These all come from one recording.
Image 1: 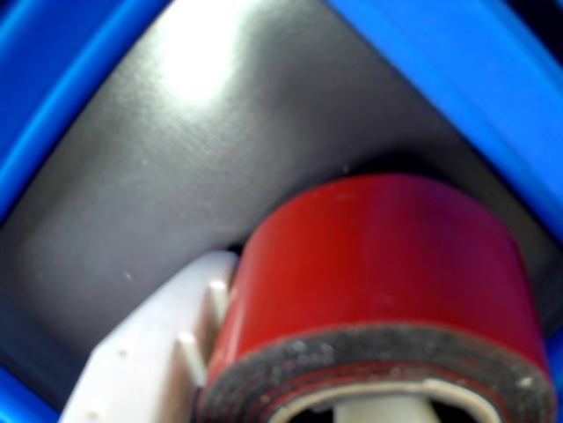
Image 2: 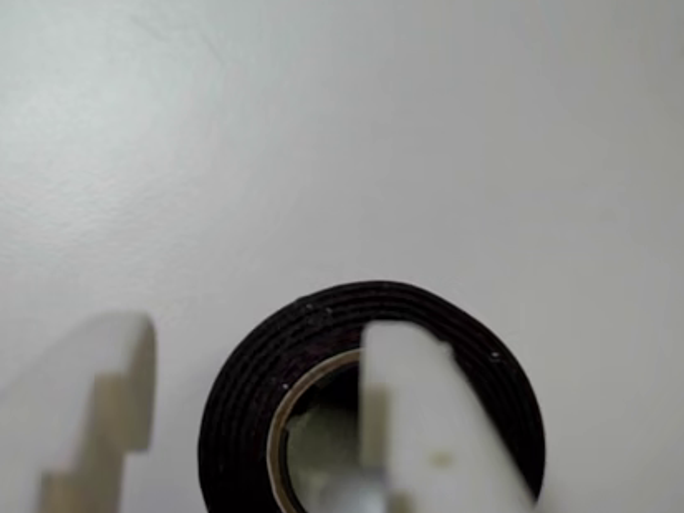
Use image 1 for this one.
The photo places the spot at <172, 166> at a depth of 0.104 meters.
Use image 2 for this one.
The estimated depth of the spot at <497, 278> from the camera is 0.184 meters.
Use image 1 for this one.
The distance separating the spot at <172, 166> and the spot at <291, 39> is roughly 0.076 meters.
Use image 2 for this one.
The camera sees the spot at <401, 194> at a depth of 0.184 meters.
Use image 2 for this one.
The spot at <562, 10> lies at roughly 0.208 meters from the camera.
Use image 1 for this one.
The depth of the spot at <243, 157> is 0.101 meters.
